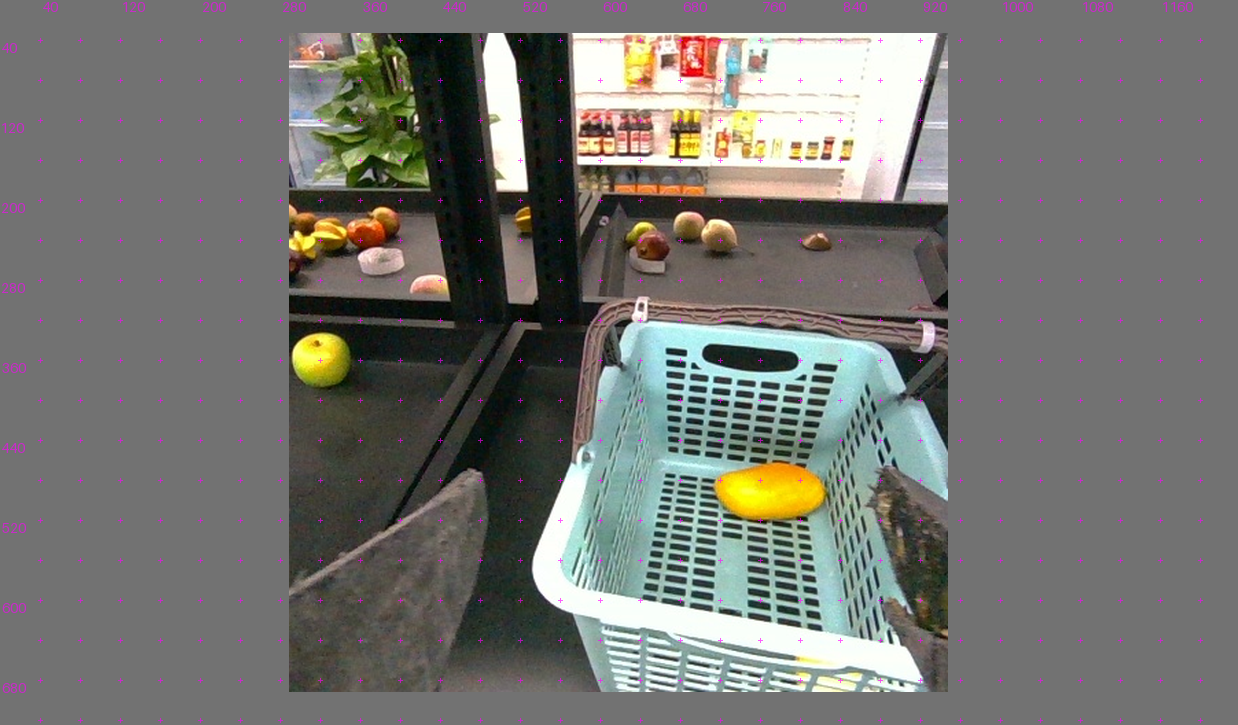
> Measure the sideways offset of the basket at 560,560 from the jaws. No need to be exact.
left 5 centimetres
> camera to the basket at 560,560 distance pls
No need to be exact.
roughly 36 centimetres
